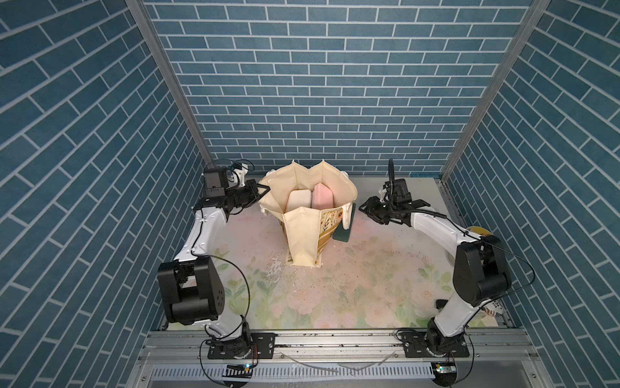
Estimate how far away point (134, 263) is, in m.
0.712
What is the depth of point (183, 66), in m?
0.852
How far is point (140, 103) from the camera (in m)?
0.742
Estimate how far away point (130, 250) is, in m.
0.697
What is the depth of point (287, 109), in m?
0.983
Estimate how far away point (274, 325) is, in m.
0.796
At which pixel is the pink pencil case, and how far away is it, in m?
(322, 196), 0.929 m
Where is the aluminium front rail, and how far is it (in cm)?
(161, 357), 74.3 cm
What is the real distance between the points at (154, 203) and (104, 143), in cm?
24.9
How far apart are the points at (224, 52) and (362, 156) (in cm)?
70.5
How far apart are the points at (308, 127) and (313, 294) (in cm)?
68.8
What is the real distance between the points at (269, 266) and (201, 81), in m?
0.749
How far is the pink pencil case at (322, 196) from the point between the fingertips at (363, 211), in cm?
16.9
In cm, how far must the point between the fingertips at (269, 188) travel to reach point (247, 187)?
10.5
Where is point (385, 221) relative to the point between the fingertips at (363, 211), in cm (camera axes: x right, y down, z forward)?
6.5, 3.2, -7.9
